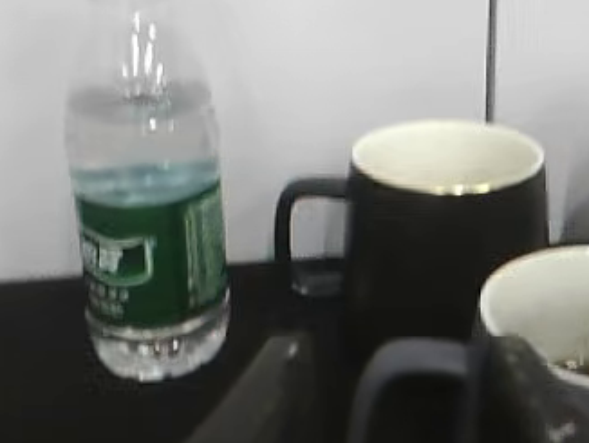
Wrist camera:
Point (149,414) lies at roughly 14.1 in from the camera.
Point (495,317) has a depth from the camera of 10.4 in.
As for point (477,40) and point (219,235), the farther away is point (477,40).
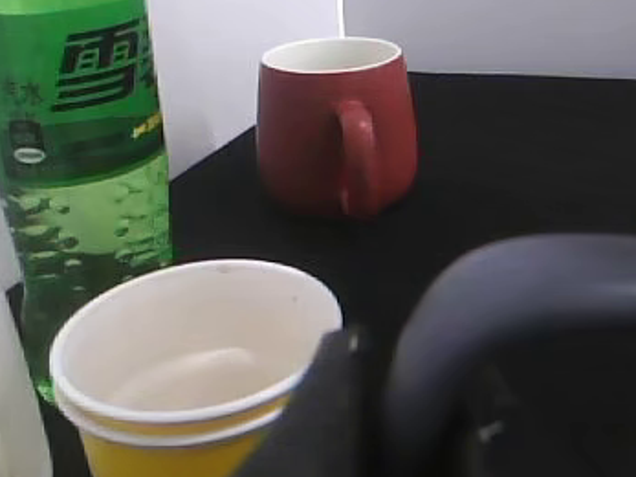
The reddish-brown mug at (332,129) lies at roughly 18.1 in from the camera.
The green soda bottle at (68,57) has a depth from the camera of 11.6 in.
As for point (515,336) and point (153,332), the farther away is point (153,332).
